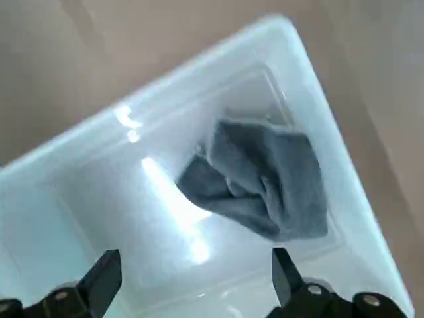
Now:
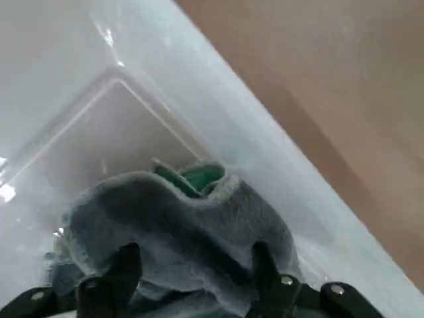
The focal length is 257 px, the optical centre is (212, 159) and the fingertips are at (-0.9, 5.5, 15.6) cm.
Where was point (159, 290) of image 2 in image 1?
[240, 189]
